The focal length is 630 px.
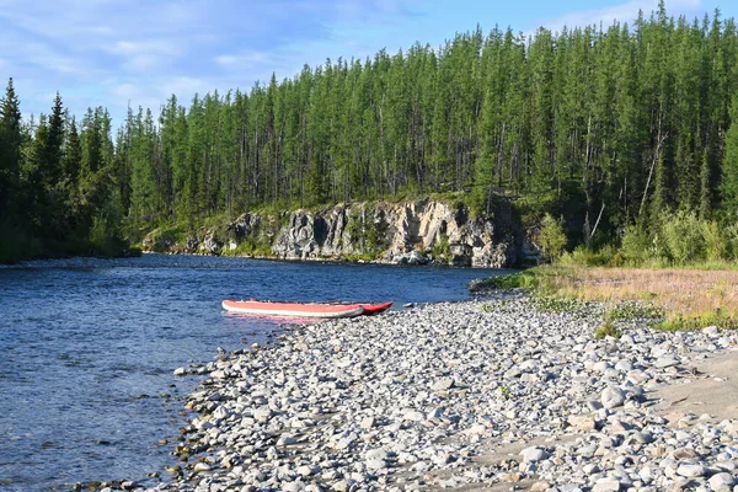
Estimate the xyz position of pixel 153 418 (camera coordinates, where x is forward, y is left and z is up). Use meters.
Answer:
(14.68, 5.00, -4.01)

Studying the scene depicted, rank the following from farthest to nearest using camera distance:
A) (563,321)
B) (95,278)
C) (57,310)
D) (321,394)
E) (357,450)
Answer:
(95,278), (57,310), (563,321), (321,394), (357,450)

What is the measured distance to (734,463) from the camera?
788cm

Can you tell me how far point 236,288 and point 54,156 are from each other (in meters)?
41.1

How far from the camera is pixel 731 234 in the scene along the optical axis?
54.2 metres

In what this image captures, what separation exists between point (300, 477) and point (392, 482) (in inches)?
60.4

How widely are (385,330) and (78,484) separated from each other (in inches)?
612

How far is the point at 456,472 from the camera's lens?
9164 mm

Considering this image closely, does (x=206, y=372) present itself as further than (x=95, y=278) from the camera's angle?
No

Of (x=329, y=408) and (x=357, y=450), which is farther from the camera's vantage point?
(x=329, y=408)

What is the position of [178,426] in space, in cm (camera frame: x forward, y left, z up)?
(1407, 422, -400)

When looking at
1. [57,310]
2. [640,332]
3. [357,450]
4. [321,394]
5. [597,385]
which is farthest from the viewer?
[57,310]

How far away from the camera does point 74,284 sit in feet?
153

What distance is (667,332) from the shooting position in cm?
1881

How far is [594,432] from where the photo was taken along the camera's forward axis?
9953 mm

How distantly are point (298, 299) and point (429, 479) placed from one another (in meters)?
33.4

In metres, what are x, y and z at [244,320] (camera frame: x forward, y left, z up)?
(31.53, 6.22, -3.71)

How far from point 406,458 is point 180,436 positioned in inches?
219

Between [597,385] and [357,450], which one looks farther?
[597,385]

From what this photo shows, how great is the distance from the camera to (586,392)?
1249 centimetres

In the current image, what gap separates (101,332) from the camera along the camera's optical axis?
88.4ft

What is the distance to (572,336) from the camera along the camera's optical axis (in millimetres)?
19391

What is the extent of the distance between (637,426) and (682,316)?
12.4 metres
